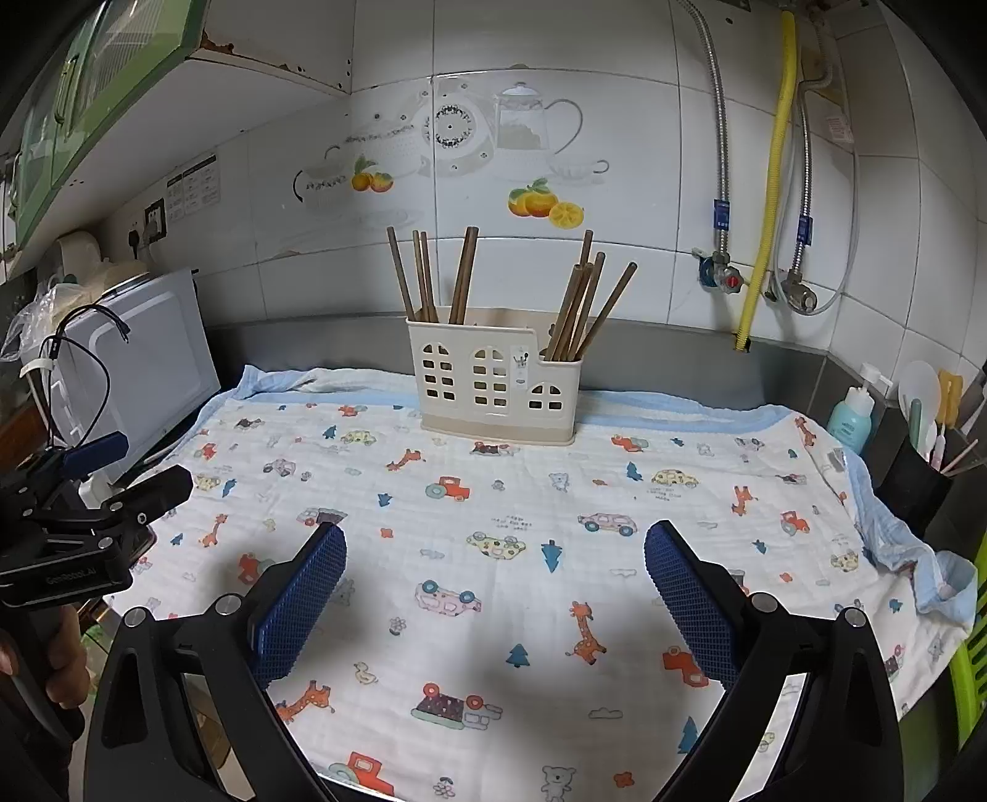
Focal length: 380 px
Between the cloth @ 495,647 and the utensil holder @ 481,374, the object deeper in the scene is the utensil holder.
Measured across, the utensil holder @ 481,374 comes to 7 inches.
